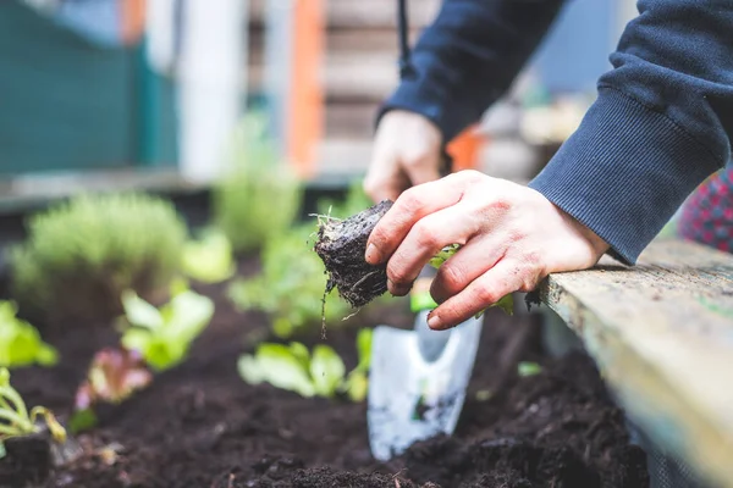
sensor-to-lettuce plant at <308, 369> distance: 39.2 in
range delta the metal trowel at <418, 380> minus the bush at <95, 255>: -17.0 in
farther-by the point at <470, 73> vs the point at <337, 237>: 9.6 in
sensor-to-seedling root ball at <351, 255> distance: 25.9 in
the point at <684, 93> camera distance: 25.0 in
